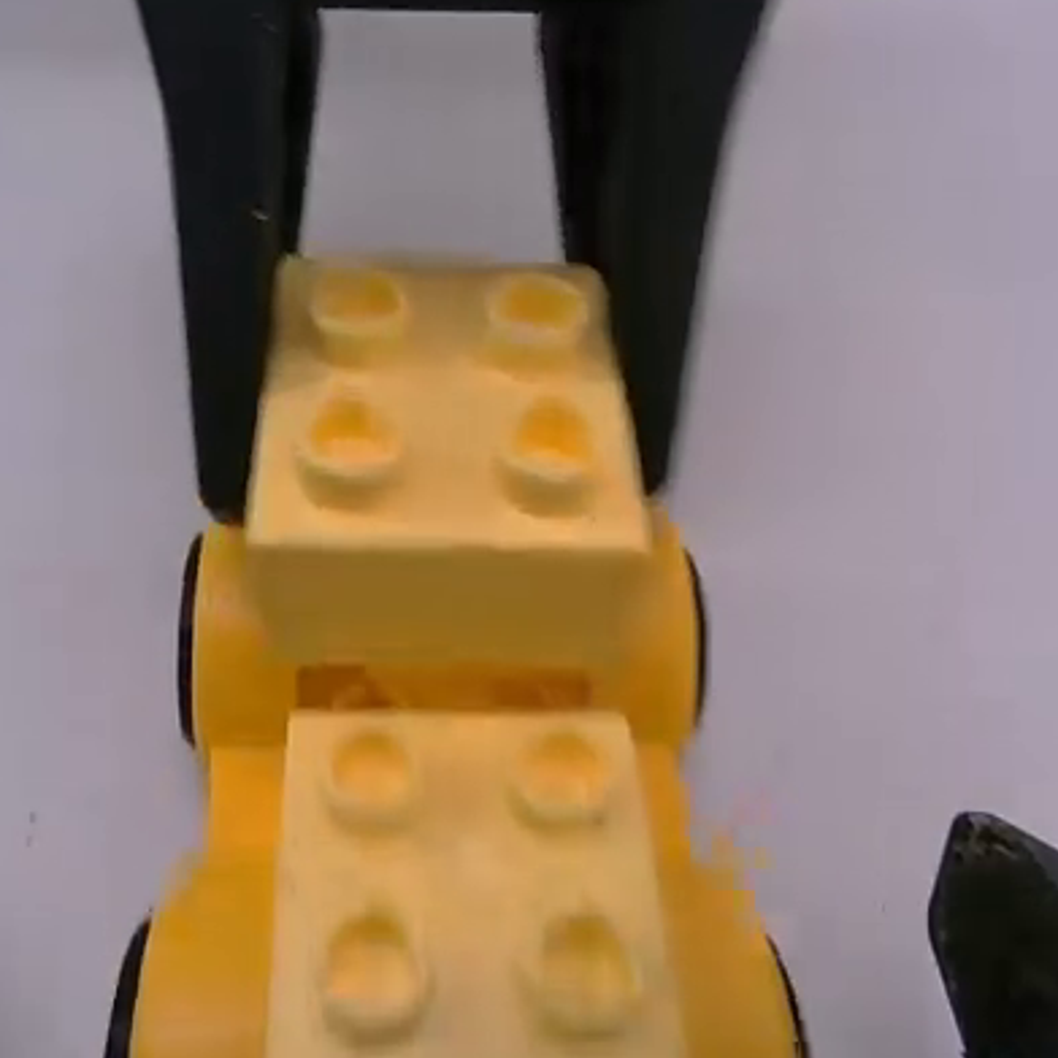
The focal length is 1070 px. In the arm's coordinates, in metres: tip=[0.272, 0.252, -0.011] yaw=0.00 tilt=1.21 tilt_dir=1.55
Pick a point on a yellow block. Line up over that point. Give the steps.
Yellow block: pixel (453, 591)
Spot straight below the gripper: (419, 880)
Gap right in the picture ≈ 0.002 m
Gap up in the picture ≈ 0.013 m
Picture right, in the arm's axes = (cos(yaw), sin(yaw)) = (cos(0.00), sin(0.00)) = (1.000, 0.000)
Picture up, in the arm's axes = (-sin(yaw), cos(yaw)) = (0.000, 1.000)
Move = gap right · picture right + gap up · picture up = 0.002 · (1.000, 0.000) + 0.013 · (0.000, 1.000) = (0.002, 0.013) m
Goal = tip + move = (0.272, 0.252) + (0.002, 0.013) = (0.274, 0.265) m
Distance to move = √(0.002² + 0.013²) = 0.013 m
Lined up to begin with (within 0.02 m)? 0.013 < 0.02, so yes
